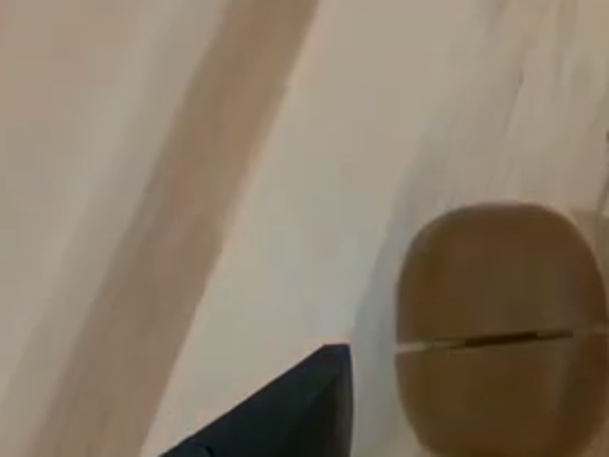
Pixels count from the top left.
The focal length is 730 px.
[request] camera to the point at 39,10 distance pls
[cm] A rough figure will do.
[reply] about 24 centimetres
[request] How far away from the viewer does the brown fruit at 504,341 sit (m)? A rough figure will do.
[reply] about 0.15 metres
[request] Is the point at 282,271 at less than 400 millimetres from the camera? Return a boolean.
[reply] true
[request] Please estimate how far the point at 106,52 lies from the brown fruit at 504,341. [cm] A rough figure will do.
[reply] about 15 centimetres
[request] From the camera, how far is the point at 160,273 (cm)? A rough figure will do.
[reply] about 22 centimetres
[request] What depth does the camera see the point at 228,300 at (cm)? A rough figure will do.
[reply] about 21 centimetres
